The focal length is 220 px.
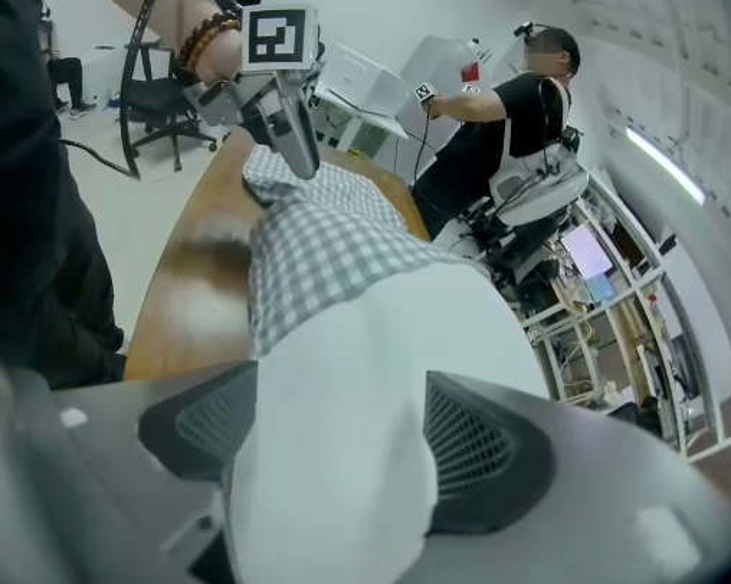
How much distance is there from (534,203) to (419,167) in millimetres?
1250

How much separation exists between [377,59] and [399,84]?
0.93 m

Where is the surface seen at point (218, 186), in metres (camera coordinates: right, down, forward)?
(-0.273, -0.192, 0.323)

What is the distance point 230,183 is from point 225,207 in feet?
0.23

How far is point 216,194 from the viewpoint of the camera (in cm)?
31.5

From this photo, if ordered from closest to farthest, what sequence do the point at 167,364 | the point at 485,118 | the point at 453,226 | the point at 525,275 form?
the point at 167,364, the point at 485,118, the point at 525,275, the point at 453,226

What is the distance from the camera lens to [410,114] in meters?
1.28

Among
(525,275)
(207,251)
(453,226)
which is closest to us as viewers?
(207,251)

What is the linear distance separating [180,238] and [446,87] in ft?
6.00

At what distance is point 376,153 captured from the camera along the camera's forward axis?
5.003 ft

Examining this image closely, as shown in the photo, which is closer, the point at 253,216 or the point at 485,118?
the point at 253,216

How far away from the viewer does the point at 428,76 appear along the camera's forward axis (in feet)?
3.46

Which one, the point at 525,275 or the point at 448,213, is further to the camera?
the point at 525,275

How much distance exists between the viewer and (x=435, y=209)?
969 millimetres

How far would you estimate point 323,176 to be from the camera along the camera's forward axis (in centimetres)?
44.7

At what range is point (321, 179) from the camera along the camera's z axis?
438mm

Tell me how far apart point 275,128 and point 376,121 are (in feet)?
3.36

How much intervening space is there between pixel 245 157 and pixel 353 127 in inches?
34.67

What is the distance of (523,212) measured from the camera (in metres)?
0.78

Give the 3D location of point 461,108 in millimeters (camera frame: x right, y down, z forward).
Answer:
(375, -663, 617)

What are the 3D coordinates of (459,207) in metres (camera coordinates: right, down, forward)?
(0.447, -0.382, 0.940)

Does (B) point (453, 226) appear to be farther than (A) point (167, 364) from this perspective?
Yes

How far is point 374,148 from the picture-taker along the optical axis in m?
1.52
